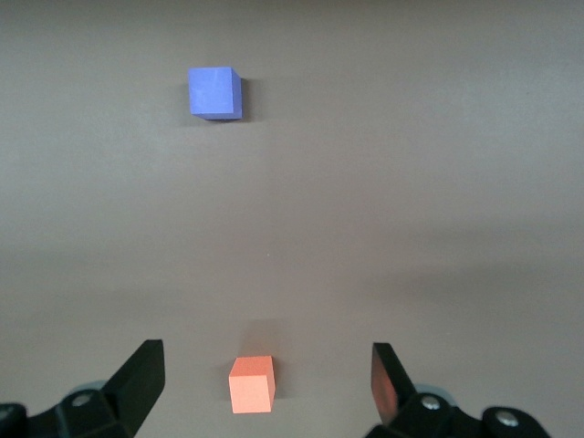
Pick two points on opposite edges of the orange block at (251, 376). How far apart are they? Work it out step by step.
Actual size ≈ 8.5 cm
Opposite edges: (250, 356), (253, 412)
Apparent size = √((253 - 250)² + (412 - 356)²) = 56 px
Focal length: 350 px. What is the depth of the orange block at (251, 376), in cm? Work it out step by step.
Depth = focal length × actual size / apparent size = 350 × 8.5 / 56 = 53.1 cm
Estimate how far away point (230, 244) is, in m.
0.57
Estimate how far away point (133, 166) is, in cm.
55.8
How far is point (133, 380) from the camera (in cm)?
12.1
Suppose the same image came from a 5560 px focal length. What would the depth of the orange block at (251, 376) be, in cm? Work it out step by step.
Depth = focal length × actual size / apparent size = 5560 × 8.5 / 56 = 843.9 cm
